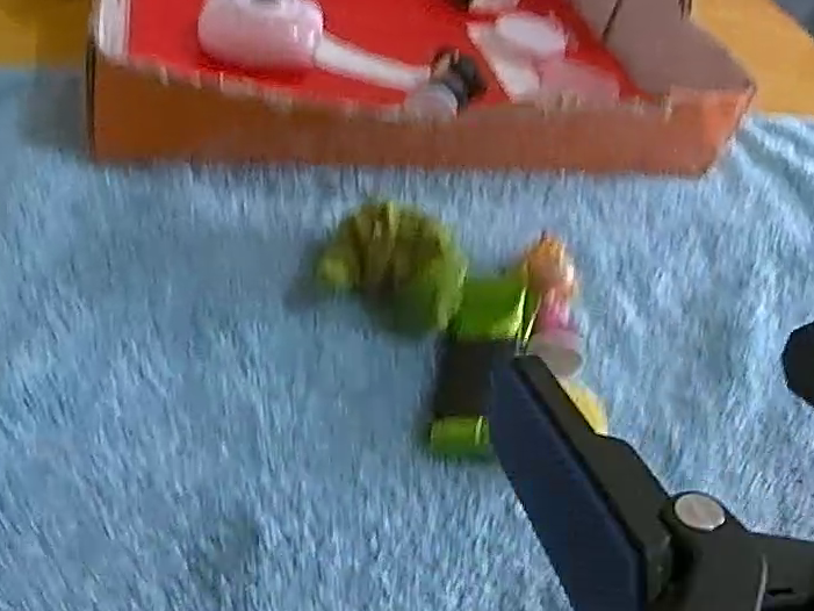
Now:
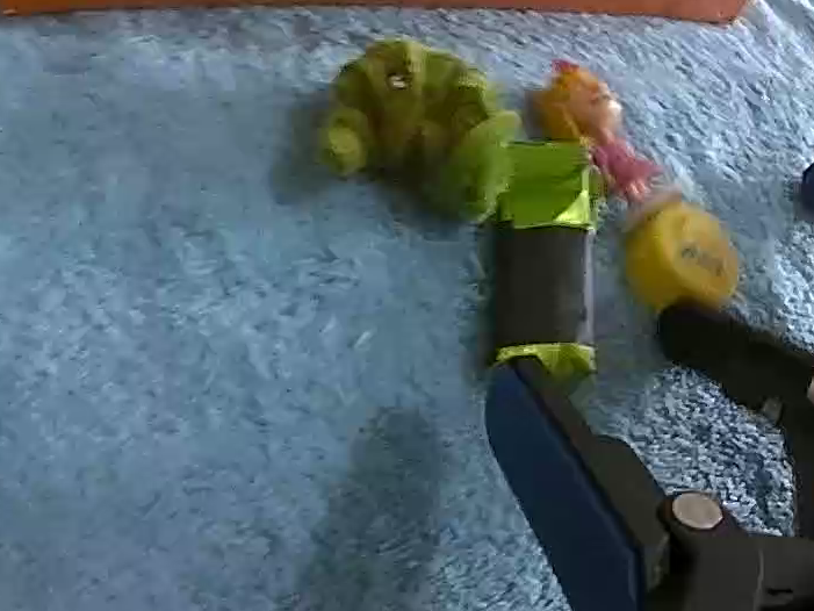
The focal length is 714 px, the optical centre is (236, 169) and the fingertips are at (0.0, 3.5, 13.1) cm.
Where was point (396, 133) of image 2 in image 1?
[374, 266]
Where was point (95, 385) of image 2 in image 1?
[145, 423]
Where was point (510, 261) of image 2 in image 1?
[451, 364]
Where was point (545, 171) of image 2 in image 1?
[490, 299]
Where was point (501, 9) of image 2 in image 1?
[487, 170]
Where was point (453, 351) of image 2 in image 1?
[406, 423]
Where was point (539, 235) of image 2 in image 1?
[475, 347]
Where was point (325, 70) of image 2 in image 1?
[334, 217]
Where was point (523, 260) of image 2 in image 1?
[462, 362]
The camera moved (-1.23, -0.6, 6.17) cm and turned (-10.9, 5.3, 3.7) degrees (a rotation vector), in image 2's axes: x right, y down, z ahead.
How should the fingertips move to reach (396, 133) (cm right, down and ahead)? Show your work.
In image 1: (374, 266)
Lens distortion: small
Corrected for the turn = (374, 266) rotated by (10.9, -5.3, -3.7) degrees = (307, 122)
Shift in x = 307 - 396 = -89 px
Pixels from centre = 307 - 236 = 71 px
Depth = (focal length · move right - pixels from centre · move ahead) / shift = (714 · (-1.23) - 71 · 6.17) / (-89) = (-878.22 - 438.07) / (-89) = -1316.29 / (-89) = 14.8 cm
Right of the camera = (x - centre x) · depth / focal length = (396 - 236) · 14.8 / 714 = 3.3 cm
Down from the camera = (y - centre y) · depth / focal length = (133 - 169) · 14.8 / 714 = -0.7 cm
Offset = (right, down, depth) - fingertips = (3.3, -0.7, 14.8) - (0.0, 3.5, 13.1) = (3.3, -4.2, 1.7) cm
Would the fingertips close on that exact spot? no
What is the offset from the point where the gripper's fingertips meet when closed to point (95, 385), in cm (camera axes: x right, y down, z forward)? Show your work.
In image 1: (145, 423)
Lens distortion: too large to triangulate
Depth ≈ 12.6 cm
Right of the camera ≈ -2.6 cm
Down from the camera ≈ 4.0 cm
Offset = (right, down, depth) - fingertips = (-2.6, 4.0, 12.6) - (0.0, 3.5, 13.1) = (-2.6, 0.5, -0.5) cm
Would the fingertips close on that exact spot? maybe
